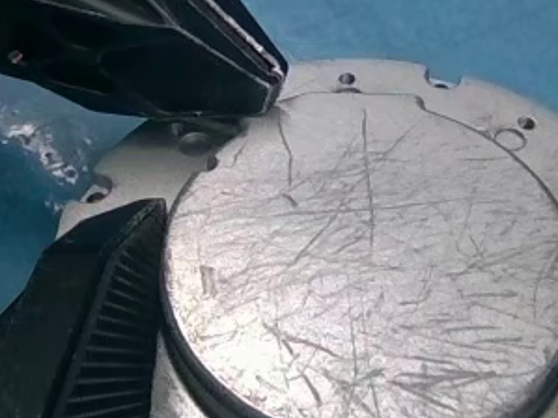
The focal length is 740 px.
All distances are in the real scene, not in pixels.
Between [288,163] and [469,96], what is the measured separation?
0.116 ft

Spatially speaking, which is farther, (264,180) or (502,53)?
(502,53)

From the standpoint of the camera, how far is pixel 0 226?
5.87 inches

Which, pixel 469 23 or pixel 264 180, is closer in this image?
pixel 264 180

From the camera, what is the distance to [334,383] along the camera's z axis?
0.09 metres

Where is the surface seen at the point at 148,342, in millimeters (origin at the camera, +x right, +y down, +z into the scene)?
(-16, 16, 93)

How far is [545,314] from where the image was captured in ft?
0.31

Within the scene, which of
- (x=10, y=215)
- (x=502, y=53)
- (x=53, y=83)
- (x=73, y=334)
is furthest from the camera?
(x=502, y=53)

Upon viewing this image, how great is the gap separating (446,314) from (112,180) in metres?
0.05

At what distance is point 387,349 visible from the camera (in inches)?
3.56

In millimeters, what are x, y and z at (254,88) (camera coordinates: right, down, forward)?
(-4, -19, 112)

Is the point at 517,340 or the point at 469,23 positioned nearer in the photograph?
the point at 517,340

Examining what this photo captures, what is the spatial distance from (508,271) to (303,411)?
0.03m

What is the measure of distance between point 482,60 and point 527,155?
0.267 ft

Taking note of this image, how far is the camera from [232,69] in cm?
10.8

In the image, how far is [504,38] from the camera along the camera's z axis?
19.3cm

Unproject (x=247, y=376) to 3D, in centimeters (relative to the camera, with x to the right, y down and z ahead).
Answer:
(-0.4, 1.9, 8.9)

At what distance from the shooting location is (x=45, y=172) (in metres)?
0.16

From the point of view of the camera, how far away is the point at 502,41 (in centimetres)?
19.3

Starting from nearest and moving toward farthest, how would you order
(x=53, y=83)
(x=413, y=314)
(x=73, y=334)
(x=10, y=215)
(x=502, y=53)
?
(x=73, y=334), (x=413, y=314), (x=53, y=83), (x=10, y=215), (x=502, y=53)

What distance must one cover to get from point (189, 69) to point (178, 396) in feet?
0.15

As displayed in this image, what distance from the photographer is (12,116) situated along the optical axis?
0.16 metres
